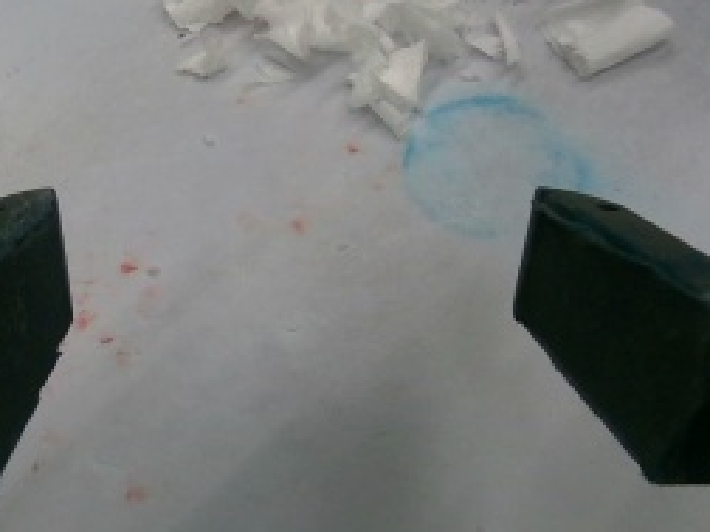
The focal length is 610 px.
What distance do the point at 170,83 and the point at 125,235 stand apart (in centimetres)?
6.2

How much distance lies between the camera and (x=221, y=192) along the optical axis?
0.166 m

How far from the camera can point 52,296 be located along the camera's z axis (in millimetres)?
93

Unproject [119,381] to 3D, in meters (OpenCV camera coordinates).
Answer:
(-0.055, 0.027, 0.136)

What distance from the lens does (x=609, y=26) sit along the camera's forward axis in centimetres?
19.0

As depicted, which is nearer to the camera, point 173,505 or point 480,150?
point 173,505

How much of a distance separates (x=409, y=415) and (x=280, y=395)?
0.028m

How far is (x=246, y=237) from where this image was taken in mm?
157

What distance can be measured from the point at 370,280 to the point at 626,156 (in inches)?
2.88

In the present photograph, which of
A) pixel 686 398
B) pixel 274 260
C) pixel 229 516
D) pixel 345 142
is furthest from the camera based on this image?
pixel 345 142

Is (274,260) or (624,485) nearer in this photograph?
(624,485)

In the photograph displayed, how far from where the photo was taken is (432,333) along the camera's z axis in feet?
0.460

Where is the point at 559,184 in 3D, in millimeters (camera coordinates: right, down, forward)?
(50, -20, 161)

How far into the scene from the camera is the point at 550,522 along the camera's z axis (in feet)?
0.388

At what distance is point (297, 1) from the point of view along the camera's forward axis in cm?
20.0

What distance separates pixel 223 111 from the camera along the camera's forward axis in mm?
184

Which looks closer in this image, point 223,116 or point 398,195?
point 398,195

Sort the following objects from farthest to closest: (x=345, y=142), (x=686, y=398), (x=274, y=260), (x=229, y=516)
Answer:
(x=345, y=142) > (x=274, y=260) > (x=229, y=516) > (x=686, y=398)

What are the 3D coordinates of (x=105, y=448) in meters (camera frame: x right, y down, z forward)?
(-0.055, 0.040, 0.128)

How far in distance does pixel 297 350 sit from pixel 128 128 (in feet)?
0.316

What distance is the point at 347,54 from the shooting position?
0.195m

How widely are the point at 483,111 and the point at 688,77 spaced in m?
0.054
